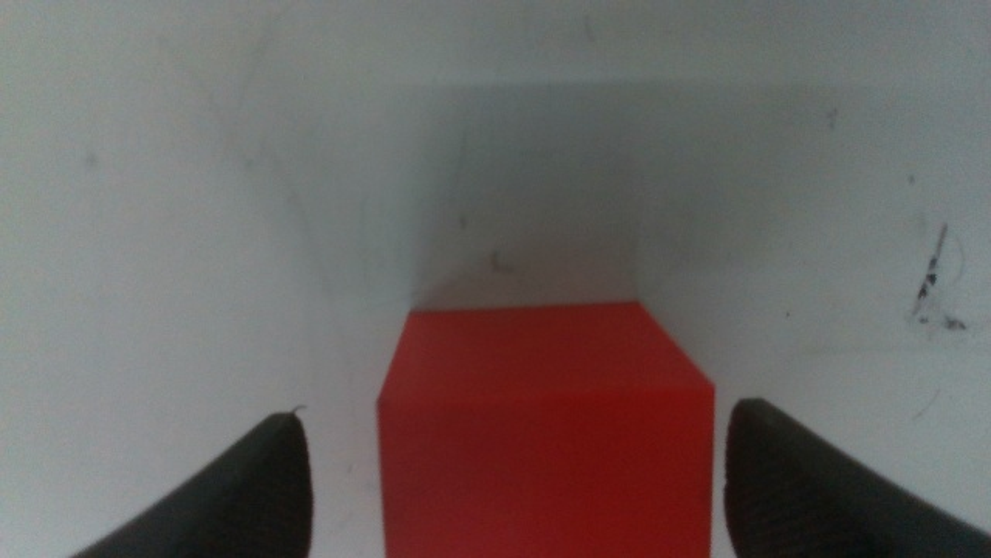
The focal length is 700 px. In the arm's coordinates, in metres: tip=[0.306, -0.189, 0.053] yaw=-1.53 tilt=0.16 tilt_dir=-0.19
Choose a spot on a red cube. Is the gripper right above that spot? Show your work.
Red cube: at (545, 427)
Going straight down, the gripper lands at: (525, 451)
Gap right in the image ~ 0.002 m
Gap up in the image ~ 0.009 m
Image right, in the arm's axes = (cos(yaw), sin(yaw)) = (cos(-1.53), sin(-1.53)) = (0.041, -0.999)
Image up, in the arm's axes = (-sin(yaw), cos(yaw)) = (0.999, 0.041)
Move = gap right * image right + gap up * image up = 0.002 * (0.041, -0.999) + 0.009 * (0.999, 0.041) = (0.009, -0.002) m
New position = tip + move = (0.306, -0.189) + (0.009, -0.002) = (0.315, -0.191) m
Length of the move = sqrt(0.009**2 + (-0.002)**2) = 0.009 m
Lined up (within 0.02 m)? 0.009 < 0.02, so yes
